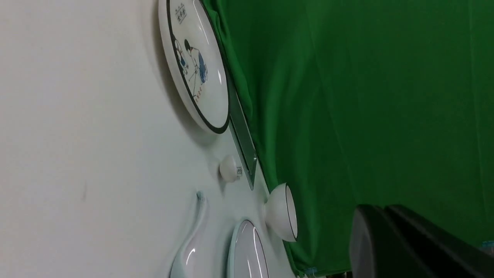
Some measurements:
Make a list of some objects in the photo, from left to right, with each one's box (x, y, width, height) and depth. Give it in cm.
- white oval plate: [158, 0, 71, 134], 44.7 cm
- white ceramic spoon: [170, 191, 39, 87], 32.0 cm
- green curtain: [204, 0, 290, 276], 67.8 cm
- white oval plate: [227, 219, 42, 59], 47.3 cm
- small white ceramic cup: [264, 183, 34, 59], 65.3 cm

